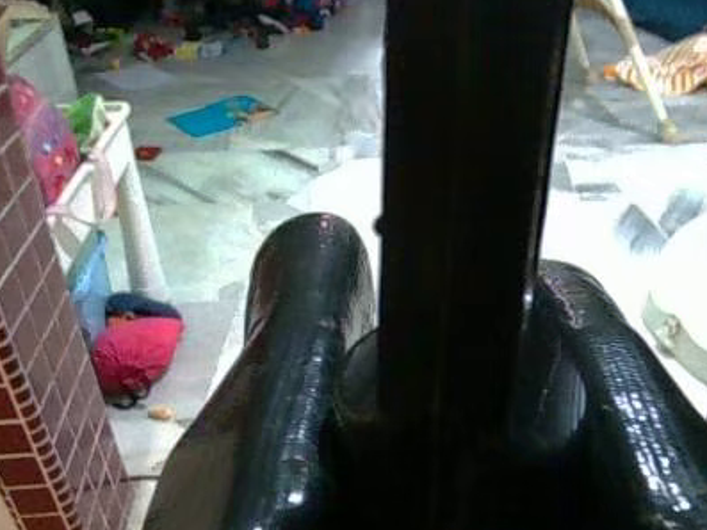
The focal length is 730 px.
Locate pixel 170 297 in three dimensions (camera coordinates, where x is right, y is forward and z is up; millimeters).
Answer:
(-344, 1377, -61)

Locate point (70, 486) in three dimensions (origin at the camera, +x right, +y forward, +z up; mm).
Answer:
(-304, 790, -238)

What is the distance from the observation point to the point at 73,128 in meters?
1.11

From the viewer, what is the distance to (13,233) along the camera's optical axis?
2.253 ft

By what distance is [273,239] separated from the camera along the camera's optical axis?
10.1cm

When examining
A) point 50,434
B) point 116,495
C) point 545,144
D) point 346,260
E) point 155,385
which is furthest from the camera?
point 155,385

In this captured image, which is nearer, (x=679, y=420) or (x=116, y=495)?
(x=679, y=420)

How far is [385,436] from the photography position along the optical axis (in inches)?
2.37

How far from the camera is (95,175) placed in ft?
3.41

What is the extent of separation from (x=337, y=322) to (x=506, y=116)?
2.8cm

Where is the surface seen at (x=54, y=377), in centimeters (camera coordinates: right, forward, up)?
(-31.0, 76.4, -11.7)

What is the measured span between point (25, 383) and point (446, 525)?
71.3cm

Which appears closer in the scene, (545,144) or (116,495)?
(545,144)

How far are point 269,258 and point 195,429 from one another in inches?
1.32

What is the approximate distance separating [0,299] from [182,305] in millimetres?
713

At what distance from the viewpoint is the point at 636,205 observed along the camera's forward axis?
1.57m

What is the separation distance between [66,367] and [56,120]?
0.36 metres

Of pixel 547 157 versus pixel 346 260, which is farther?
pixel 346 260

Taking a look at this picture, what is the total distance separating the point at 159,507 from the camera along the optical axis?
0.201ft

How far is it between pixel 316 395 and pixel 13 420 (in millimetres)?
728

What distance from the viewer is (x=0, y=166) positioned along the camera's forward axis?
67.0cm

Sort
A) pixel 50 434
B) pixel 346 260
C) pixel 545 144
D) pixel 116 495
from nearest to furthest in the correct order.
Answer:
pixel 545 144 < pixel 346 260 < pixel 50 434 < pixel 116 495

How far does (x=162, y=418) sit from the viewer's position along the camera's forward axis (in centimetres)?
112.1
